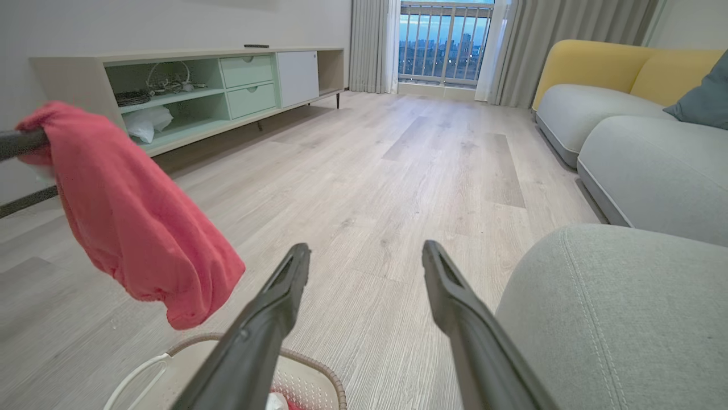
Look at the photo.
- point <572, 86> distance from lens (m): 1.9
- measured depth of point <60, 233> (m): 0.9
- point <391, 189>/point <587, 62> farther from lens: point <587, 62>
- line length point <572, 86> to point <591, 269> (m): 2.2
